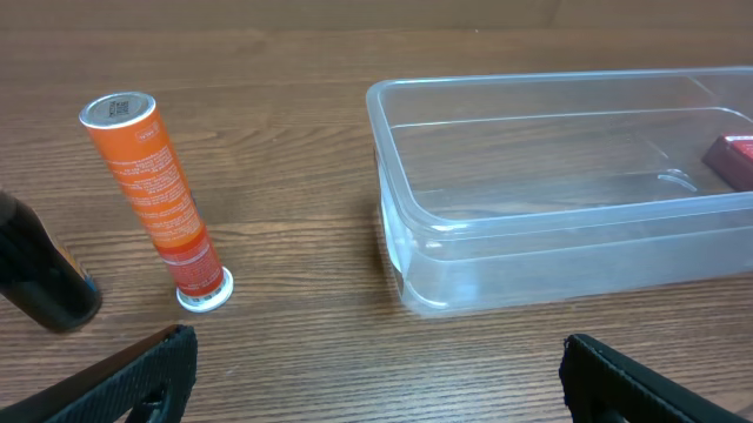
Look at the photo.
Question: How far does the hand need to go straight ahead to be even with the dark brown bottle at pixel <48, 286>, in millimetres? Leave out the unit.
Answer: 92

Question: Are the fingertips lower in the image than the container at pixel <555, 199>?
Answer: yes

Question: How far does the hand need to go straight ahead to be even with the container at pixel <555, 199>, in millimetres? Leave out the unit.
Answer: 226

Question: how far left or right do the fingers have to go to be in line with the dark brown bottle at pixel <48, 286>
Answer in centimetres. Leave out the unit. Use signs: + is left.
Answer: +18

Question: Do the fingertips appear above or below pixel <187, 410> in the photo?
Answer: above

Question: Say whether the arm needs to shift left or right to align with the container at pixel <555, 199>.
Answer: right

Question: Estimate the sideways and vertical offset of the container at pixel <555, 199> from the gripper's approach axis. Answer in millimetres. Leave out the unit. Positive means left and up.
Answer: [-151, -60]

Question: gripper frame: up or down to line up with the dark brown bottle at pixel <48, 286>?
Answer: down

